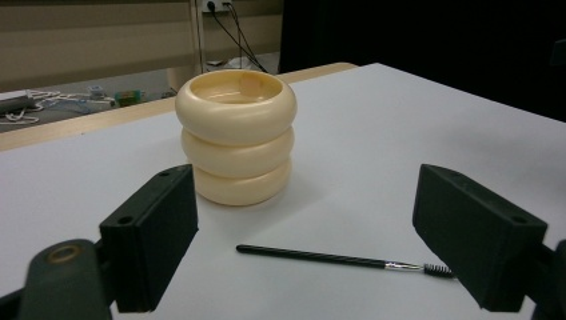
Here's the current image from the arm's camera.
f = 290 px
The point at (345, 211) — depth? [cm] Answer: 26.9
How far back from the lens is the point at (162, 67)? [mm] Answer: 1569
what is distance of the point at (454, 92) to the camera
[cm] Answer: 55.1
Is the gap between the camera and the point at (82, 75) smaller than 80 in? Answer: Yes.
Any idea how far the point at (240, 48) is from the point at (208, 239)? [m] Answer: 1.738
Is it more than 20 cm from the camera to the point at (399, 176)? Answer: Yes.
